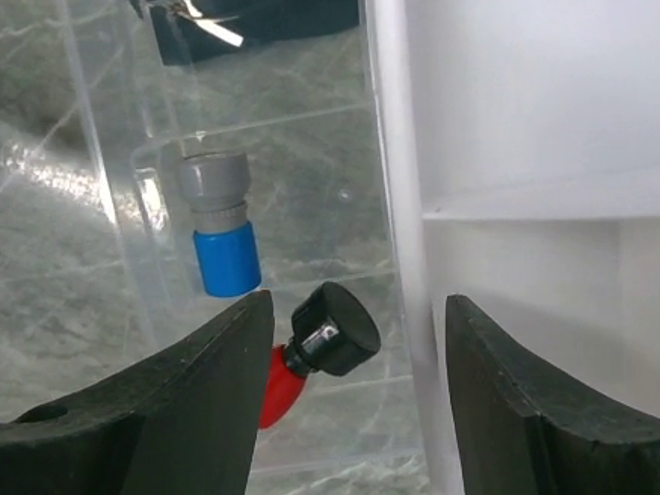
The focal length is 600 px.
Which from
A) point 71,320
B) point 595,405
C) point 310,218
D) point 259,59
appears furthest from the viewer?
point 71,320

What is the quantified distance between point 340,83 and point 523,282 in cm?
20.6

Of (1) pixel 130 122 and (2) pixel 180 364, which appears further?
(1) pixel 130 122

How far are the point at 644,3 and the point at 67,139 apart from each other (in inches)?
12.74

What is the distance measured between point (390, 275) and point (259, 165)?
10.6 cm

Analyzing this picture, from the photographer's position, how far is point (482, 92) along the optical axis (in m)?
0.167

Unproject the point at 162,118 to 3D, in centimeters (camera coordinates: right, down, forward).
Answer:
(-9.9, -7.7, 36.0)

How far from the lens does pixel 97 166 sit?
0.371 metres

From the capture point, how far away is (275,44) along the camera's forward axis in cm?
34.4

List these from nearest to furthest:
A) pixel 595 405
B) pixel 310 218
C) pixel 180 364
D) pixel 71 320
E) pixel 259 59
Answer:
1. pixel 595 405
2. pixel 180 364
3. pixel 259 59
4. pixel 310 218
5. pixel 71 320

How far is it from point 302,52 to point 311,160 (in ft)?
0.208

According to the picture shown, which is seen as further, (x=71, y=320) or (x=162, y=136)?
(x=71, y=320)

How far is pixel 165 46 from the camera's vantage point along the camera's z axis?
34.8cm

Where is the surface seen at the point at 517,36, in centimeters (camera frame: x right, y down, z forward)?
(5.3, -6.0, 16.3)

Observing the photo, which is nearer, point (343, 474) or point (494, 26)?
point (494, 26)

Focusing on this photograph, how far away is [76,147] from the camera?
0.369 metres

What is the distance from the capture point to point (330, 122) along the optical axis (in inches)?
13.88

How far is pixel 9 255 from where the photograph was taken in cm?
39.0

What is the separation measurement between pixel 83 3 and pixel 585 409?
36.0cm

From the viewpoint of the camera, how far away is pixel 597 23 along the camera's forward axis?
0.161 m

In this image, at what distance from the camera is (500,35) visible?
0.163 meters

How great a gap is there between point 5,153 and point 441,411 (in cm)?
32.9

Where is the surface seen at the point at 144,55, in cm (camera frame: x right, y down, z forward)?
(-10.8, -11.2, 35.1)
